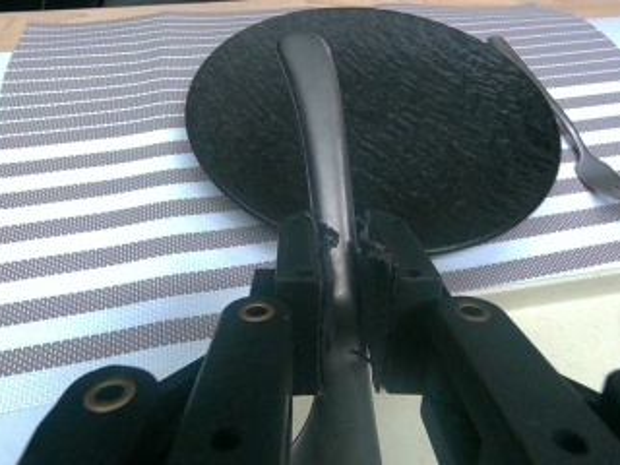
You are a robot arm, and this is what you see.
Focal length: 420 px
From this vantage point, how far off is the dark utensil located at column 324, row 165 in cm? Number only.
11.4
From this vantage point, how far off is the spot at pixel column 405, row 43 in cm? Number only.
28.8
From this vantage point, how far off is the spot at pixel column 605, row 229 in cm? Number only.
22.6
